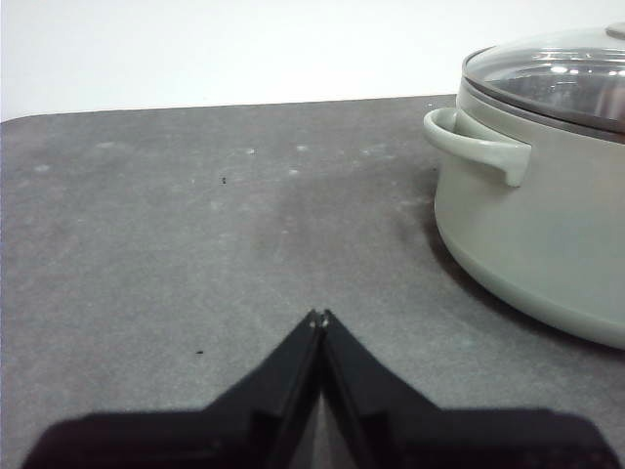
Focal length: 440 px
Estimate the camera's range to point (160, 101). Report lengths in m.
Estimated at 0.732 metres.
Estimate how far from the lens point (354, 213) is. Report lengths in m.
Maybe 0.429 metres.
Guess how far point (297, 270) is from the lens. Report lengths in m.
It's roughly 0.354 metres from the lens.
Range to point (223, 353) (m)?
It's roughly 0.282 metres from the lens.
